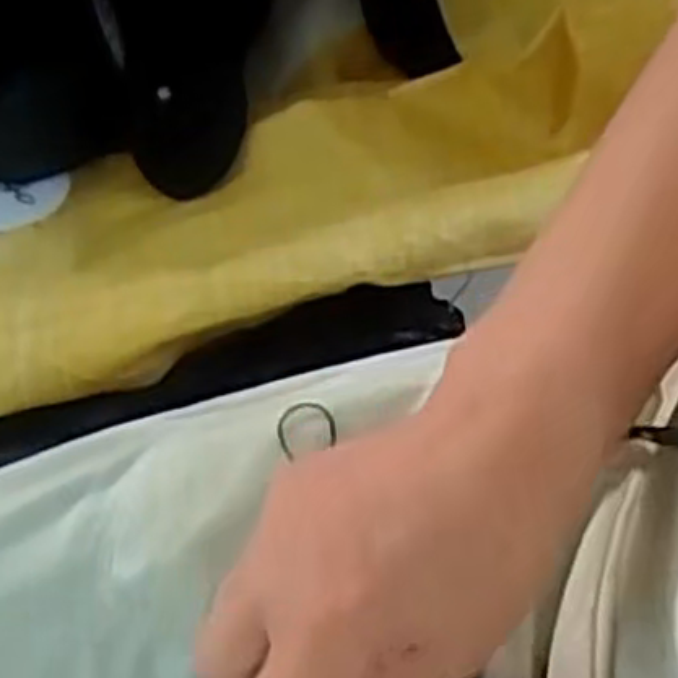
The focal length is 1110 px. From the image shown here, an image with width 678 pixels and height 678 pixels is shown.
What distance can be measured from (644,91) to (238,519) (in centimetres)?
19.7

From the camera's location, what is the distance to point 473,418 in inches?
12.49

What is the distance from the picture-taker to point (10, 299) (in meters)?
0.678

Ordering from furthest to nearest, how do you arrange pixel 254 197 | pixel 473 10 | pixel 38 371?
pixel 473 10 → pixel 254 197 → pixel 38 371

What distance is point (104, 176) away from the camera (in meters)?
0.905

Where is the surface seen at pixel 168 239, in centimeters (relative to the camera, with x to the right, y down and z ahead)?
(-12.8, -7.3, 83.8)

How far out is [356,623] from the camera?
29.2cm

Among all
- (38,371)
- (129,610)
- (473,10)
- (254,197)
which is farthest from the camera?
(473,10)

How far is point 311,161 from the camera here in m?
0.861

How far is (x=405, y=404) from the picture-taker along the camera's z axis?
1.395 ft

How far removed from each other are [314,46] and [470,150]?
0.237 meters

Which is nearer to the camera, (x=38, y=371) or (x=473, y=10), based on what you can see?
(x=38, y=371)

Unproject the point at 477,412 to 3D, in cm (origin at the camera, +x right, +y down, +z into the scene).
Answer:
(3.9, 2.1, 31.8)

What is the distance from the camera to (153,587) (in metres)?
0.396

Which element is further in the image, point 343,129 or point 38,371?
point 343,129

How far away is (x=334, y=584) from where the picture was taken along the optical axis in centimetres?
29.6

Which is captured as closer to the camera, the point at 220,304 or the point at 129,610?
the point at 129,610

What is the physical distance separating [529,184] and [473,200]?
0.041m

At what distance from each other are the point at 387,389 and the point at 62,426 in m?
0.382

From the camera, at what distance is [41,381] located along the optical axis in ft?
2.085

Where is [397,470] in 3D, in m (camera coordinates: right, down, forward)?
(0.016, 0.037, 0.315)

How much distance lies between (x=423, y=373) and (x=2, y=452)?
43.2cm

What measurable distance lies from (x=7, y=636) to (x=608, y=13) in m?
0.556
